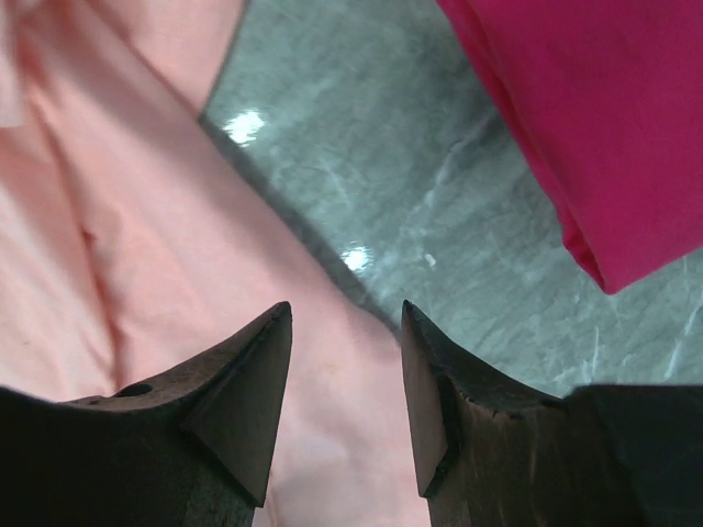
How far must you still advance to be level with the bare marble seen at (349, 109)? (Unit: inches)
~3.5 in.
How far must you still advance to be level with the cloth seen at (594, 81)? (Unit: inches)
~2.3 in.
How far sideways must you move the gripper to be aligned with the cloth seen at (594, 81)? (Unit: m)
0.083 m to the right.
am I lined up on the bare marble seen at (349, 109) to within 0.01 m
No.
